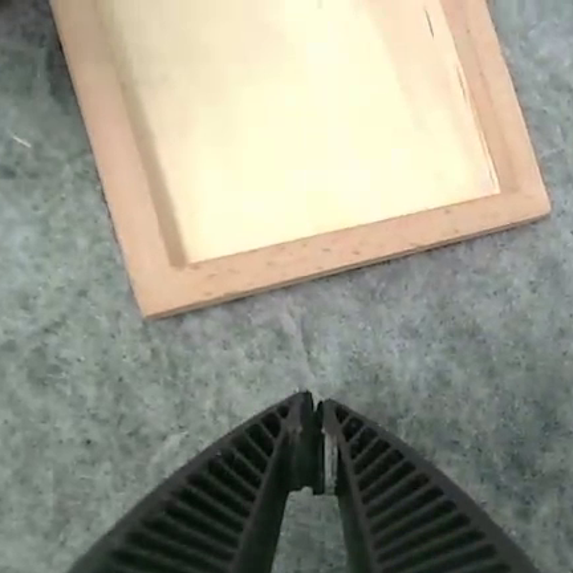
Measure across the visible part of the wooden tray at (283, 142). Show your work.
Actual size ≈ 12.4 cm
Opposite edges: (96, 161), (501, 57)
Size in the image = √((501 − 96)² + (161 − 57)²) = 418 px
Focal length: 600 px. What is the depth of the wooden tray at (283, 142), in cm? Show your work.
Distance from the camera = focal length × actual size / size in the image = 600 × 12.4 / 418 = 17.8 cm
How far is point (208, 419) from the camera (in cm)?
14.5
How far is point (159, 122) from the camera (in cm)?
15.8
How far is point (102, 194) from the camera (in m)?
0.149
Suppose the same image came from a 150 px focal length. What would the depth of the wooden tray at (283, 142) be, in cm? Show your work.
Distance from the camera = focal length × actual size / size in the image = 150 × 12.4 / 418 = 4.4 cm
